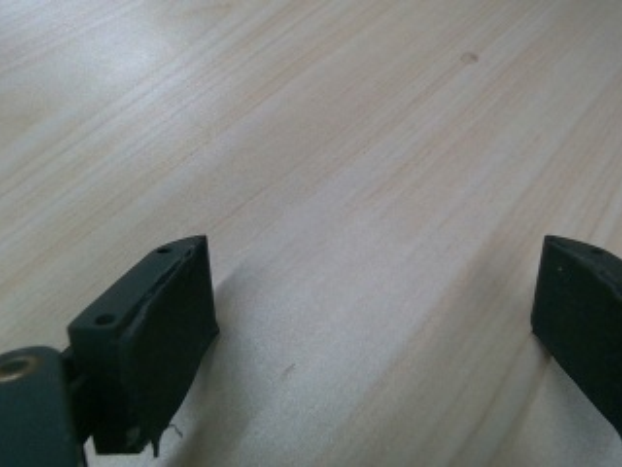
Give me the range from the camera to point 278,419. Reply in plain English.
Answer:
From the viewpoint of this photo, point 278,419 is 10 cm away.
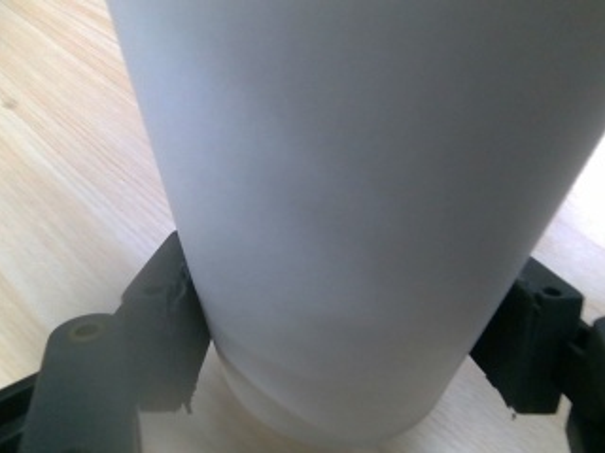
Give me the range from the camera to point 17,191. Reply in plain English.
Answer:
From the viewpoint of this photo, point 17,191 is 15 cm away.
